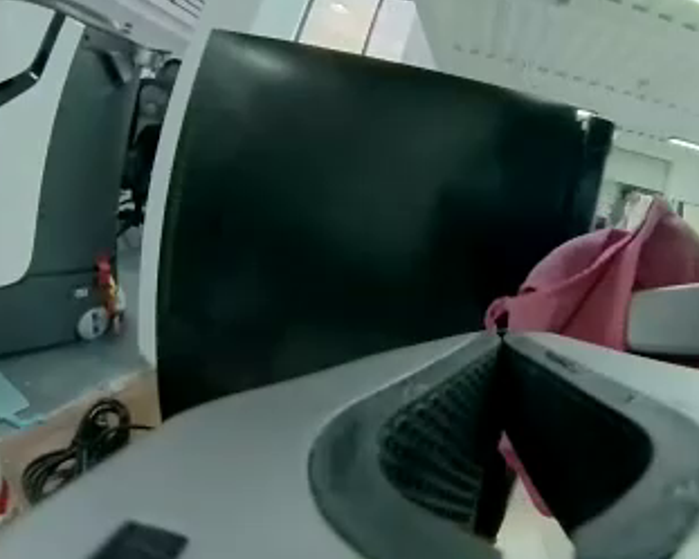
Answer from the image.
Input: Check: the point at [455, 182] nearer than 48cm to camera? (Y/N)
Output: Y
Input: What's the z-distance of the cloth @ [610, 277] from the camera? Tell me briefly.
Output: Estimated at 13.0cm.
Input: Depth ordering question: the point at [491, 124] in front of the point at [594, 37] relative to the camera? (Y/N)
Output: Y
